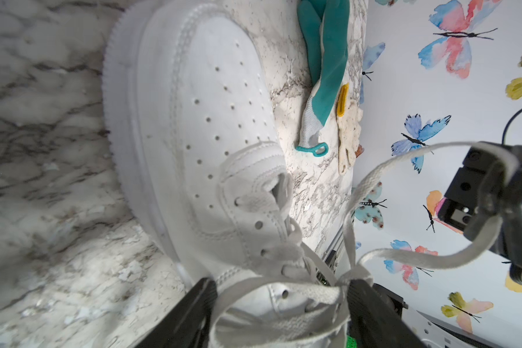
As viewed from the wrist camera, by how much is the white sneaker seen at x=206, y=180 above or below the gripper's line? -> Up by 0.049 m
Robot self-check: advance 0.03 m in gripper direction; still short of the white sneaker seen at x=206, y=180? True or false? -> False
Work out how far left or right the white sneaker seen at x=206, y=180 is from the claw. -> Left by 0.032 m
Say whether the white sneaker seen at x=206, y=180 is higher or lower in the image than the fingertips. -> Higher
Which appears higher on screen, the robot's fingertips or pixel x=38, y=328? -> The robot's fingertips
